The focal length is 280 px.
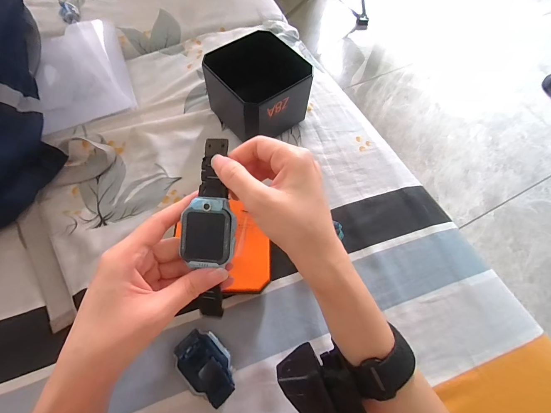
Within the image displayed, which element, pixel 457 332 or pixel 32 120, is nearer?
pixel 457 332

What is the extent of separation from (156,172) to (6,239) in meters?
0.17

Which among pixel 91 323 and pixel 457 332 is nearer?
pixel 91 323

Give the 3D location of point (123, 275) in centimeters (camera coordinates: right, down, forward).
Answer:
(-10.1, 4.6, 18.6)

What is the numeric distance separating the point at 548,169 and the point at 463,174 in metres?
0.27

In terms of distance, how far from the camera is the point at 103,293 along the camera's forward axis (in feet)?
0.59

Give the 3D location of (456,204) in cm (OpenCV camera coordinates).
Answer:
(53.2, -0.5, 82.1)

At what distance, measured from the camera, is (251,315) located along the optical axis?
28.9 centimetres

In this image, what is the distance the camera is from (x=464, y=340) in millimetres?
282

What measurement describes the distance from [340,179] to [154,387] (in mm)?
302

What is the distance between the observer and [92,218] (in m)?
0.33

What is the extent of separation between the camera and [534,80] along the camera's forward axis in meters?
1.07

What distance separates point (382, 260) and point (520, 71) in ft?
4.34

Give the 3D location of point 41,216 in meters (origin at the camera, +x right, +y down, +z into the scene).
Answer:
(-0.273, 0.011, 0.326)

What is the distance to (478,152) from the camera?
88.4cm

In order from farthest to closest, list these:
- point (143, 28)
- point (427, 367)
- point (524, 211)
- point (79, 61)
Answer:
point (524, 211) → point (143, 28) → point (79, 61) → point (427, 367)

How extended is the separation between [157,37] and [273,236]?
48.6cm

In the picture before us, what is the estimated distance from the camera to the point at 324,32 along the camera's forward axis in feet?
4.84

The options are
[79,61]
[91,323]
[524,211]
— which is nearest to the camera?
[91,323]

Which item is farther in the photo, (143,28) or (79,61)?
(143,28)

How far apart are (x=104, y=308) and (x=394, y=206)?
0.32m

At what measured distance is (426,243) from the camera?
32.5cm

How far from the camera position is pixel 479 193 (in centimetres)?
82.5
